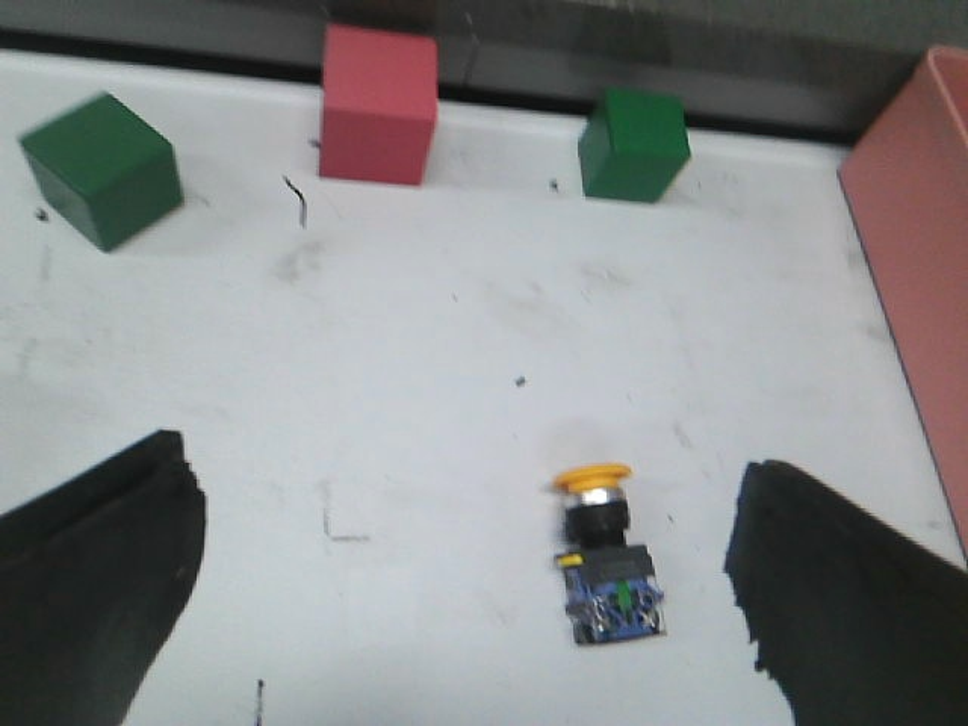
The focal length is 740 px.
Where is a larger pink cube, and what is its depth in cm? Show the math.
Position in the image: (378, 71)
Edges: (376, 181), (382, 31)
Apparent size = √((382 - 376)² + (181 - 31)²) = 150 px
Real size ≈ 7.8 cm
Depth = focal length · real size / apparent size = 740 · 7.8 / 150 = 38.5 cm
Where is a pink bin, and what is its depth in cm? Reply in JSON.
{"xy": [905, 173], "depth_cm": 44.6}
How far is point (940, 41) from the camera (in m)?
0.46
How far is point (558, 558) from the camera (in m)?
0.34
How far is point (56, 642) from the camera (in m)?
0.07
